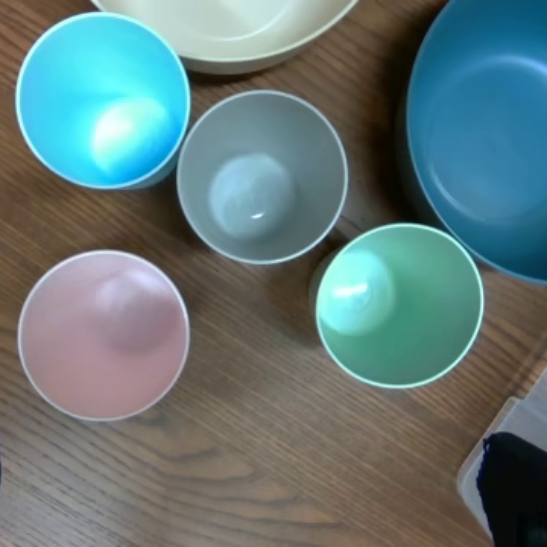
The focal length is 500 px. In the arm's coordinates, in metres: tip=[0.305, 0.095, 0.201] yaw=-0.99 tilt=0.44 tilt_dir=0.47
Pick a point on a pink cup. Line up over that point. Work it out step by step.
Pink cup: at (102, 335)
Going straight down, the gripper lands at: (224, 322)
Offset right in the image ≈ -0.073 m
Offset up in the image ≈ -0.007 m
Image right, in the arm's axes = (cos(yaw), sin(yaw)) = (cos(-0.99), sin(-0.99)) = (0.549, -0.836)
Image up, in the arm's axes = (-sin(yaw), cos(yaw)) = (0.836, 0.549)
Move = offset right * image right + offset up * image up = -0.073 * (0.549, -0.836) + (-0.007) * (0.836, 0.549) = (-0.046, 0.057) m
Goal = tip + move = (0.305, 0.095) + (-0.046, 0.057) = (0.259, 0.152) m
Distance to move = sqrt((-0.046)^2 + 0.057^2) = 0.073 m
Lined up before moving (within 0.02 m)? 0.073 >= 0.02, so no
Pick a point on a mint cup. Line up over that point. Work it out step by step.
Mint cup: at (401, 306)
Going straight down, the gripper lands at: (224, 322)
Offset right in the image ≈ 0.107 m
Offset up in the image ≈ 0.011 m
Image right, in the arm's axes = (cos(yaw), sin(yaw)) = (cos(-0.99), sin(-0.99)) = (0.549, -0.836)
Image up, in the arm's axes = (-sin(yaw), cos(yaw)) = (0.836, 0.549)
Move = offset right * image right + offset up * image up = 0.107 * (0.549, -0.836) + 0.011 * (0.836, 0.549) = (0.068, -0.083) m
Goal = tip + move = (0.305, 0.095) + (0.068, -0.083) = (0.373, 0.012) m
Distance to move = sqrt(0.068^2 + (-0.083)^2) = 0.107 m
Lined up before moving (within 0.02 m)? 0.107 >= 0.02, so no
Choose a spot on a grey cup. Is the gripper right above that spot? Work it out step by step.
Grey cup: at (260, 175)
Going straight down, the gripper lands at: (224, 322)
Offset right in the image ≈ 0.020 m
Offset up in the image ≈ 0.089 m
Image right, in the arm's axes = (cos(yaw), sin(yaw)) = (cos(-0.99), sin(-0.99)) = (0.549, -0.836)
Image up, in the arm's axes = (-sin(yaw), cos(yaw)) = (0.836, 0.549)
Move = offset right * image right + offset up * image up = 0.020 * (0.549, -0.836) + 0.089 * (0.836, 0.549) = (0.085, 0.032) m
Goal = tip + move = (0.305, 0.095) + (0.085, 0.032) = (0.390, 0.127) m
Distance to move = sqrt(0.085^2 + 0.032^2) = 0.091 m
Lined up (within 0.02 m)? 0.091 >= 0.02, so no
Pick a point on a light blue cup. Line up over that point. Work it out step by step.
Light blue cup: at (102, 98)
Going straight down, the gripper lands at: (224, 322)
Offset right in the image ≈ -0.072 m
Offset up in the image ≈ 0.131 m
Image right, in the arm's axes = (cos(yaw), sin(yaw)) = (cos(-0.99), sin(-0.99)) = (0.549, -0.836)
Image up, in the arm's axes = (-sin(yaw), cos(yaw)) = (0.836, 0.549)
Move = offset right * image right + offset up * image up = -0.072 * (0.549, -0.836) + 0.131 * (0.836, 0.549) = (0.070, 0.132) m
Goal = tip + move = (0.305, 0.095) + (0.070, 0.132) = (0.375, 0.227) m
Distance to move = sqrt(0.070^2 + 0.132^2) = 0.149 m
Lined up before moving (within 0.02 m)? 0.149 >= 0.02, so no
